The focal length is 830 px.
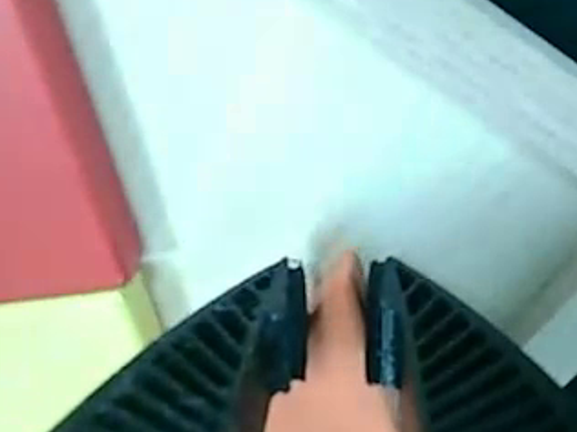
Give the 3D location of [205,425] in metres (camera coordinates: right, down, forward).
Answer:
(-0.009, 0.024, 0.097)

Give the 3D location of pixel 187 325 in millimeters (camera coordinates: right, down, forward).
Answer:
(-13, 14, 112)

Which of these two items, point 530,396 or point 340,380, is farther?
point 340,380

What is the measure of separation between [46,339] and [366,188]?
0.055 m

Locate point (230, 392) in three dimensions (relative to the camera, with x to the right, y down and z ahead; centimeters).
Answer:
(-0.7, 2.1, 10.2)

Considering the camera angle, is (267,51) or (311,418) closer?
(267,51)

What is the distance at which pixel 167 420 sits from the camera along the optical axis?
3.85 inches

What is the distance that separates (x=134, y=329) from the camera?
0.433ft

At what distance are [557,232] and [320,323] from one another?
0.039m

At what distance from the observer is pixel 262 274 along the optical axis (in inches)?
4.89

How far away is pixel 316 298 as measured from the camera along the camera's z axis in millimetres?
131

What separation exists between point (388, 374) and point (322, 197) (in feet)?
0.090

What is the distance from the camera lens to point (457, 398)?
3.86 inches

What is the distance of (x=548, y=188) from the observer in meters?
0.116

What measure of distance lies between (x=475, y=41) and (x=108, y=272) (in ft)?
0.207

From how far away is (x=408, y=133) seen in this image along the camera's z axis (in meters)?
0.116

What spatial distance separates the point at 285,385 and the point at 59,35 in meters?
0.058

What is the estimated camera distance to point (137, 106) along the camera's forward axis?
0.389 feet

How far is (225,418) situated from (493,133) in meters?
0.052

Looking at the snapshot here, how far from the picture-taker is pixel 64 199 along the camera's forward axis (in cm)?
12.1

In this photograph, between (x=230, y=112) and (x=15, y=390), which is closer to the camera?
(x=230, y=112)
